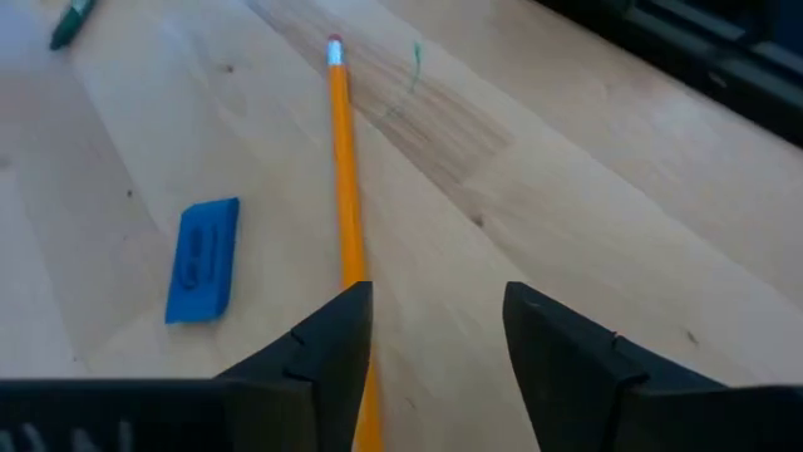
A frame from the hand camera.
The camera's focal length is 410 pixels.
**Is the pencil at pixel (348,214) within a 100 millimetres straight-line reach from the fingertips of the gripper?**
yes

**Measured against the pencil at pixel (348,214), does the eraser at pixel (203,256) sit left or right in the frame?**
left

**Is 16 millimetres of forward travel too little to carry the fingertips to the point where they line up with the eraser at pixel (203,256)?**
yes

